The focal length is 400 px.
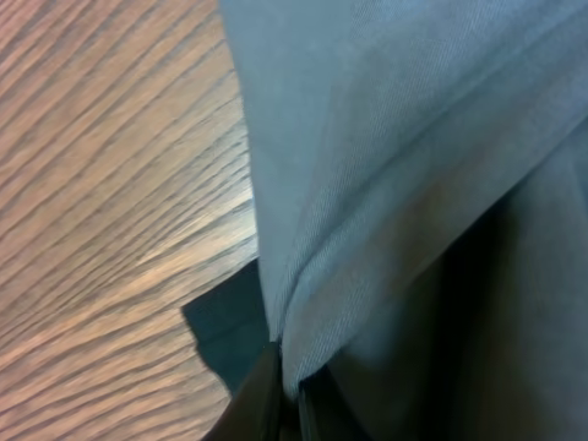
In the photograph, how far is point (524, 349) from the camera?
0.402ft

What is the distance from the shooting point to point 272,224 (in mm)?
146

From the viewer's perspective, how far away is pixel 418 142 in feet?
0.424

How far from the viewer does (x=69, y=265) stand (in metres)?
0.169

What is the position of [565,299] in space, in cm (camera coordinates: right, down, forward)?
(8.3, 2.4, 12.3)

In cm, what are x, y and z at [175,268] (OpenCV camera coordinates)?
(-4.7, 1.9, 15.8)

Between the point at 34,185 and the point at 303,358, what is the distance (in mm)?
153

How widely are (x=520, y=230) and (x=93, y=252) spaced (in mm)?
161

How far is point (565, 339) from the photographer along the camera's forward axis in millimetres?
121

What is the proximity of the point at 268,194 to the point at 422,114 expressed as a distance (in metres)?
0.059

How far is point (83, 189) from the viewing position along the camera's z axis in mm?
166

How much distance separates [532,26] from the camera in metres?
0.125

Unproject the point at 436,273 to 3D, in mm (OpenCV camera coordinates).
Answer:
(47, 18, 133)

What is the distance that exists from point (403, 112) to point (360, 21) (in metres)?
0.037

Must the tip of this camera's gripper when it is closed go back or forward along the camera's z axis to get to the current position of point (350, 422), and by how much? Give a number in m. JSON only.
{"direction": "back", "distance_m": 0.036}

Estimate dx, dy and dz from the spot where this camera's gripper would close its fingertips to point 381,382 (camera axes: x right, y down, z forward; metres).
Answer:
(0.029, 0.016, 0.030)

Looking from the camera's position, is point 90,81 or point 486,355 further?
point 90,81

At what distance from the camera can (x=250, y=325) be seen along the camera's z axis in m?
0.147

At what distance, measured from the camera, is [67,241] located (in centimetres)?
16.8

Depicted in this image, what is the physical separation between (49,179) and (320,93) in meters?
0.122

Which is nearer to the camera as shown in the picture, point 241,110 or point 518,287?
point 518,287

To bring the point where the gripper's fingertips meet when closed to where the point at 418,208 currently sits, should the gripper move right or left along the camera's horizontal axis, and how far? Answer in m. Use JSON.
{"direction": "right", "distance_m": 0.041}

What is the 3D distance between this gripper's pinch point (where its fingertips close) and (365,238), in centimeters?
4.5

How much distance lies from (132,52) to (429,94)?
0.385 feet

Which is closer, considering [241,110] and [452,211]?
[452,211]
